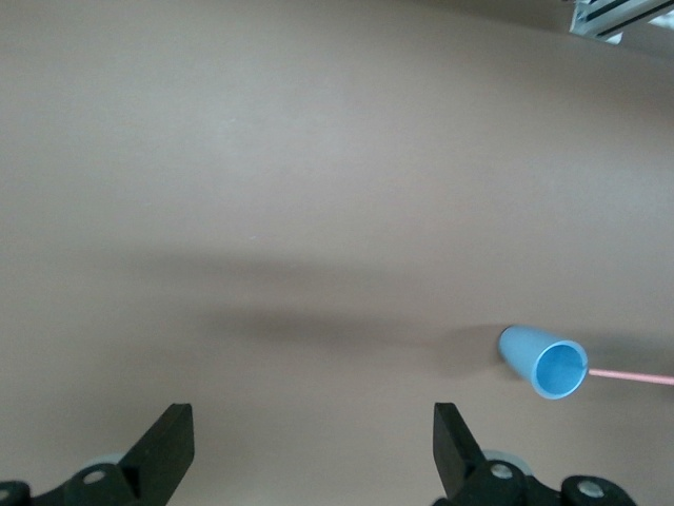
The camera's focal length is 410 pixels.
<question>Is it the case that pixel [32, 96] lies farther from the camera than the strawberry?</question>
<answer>I can't find the strawberry in this picture.</answer>
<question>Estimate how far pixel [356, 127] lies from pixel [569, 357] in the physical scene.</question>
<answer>41.6 cm</answer>
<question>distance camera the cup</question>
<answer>57.2 cm</answer>
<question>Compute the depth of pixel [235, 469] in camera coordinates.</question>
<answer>58.0 cm</answer>
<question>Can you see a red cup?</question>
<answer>No</answer>
